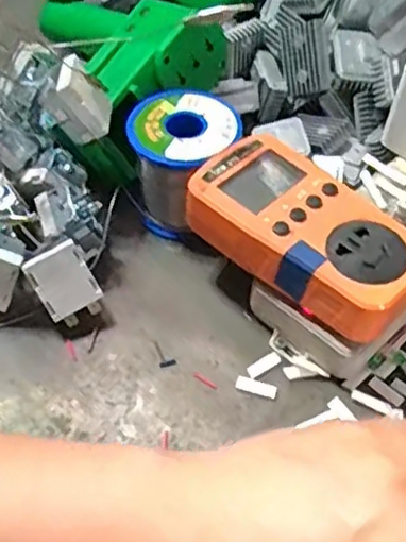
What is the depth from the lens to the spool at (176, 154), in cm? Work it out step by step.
Edges: (177, 88), (177, 238)
True size across the line of sight: about 9.2 cm
Size in pixels = 238 - 88 = 150 px
Focal length: about 690 px
Depth = focal length * true size / size in pixels = 690 * 9.2 / 150 = 42.3 cm
